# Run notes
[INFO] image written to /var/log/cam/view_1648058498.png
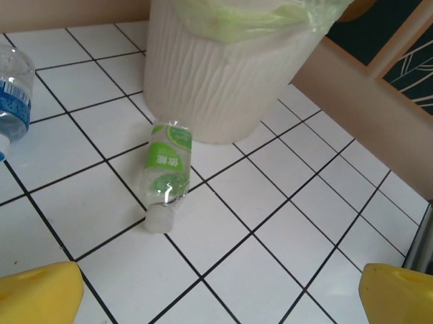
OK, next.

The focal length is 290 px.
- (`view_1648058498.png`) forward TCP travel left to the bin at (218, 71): 0.302 m.
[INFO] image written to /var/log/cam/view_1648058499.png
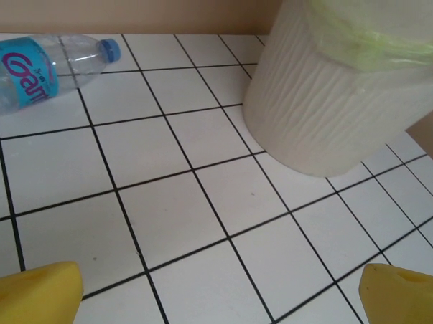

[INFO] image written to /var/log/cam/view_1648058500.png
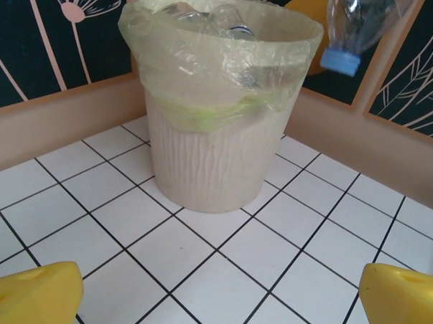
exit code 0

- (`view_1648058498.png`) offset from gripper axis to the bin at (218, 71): Left 0.001 m, then up 0.029 m.
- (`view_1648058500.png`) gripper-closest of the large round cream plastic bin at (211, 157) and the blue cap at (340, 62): The blue cap.
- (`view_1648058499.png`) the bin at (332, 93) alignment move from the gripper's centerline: Right 0.125 m, then up 0.013 m.
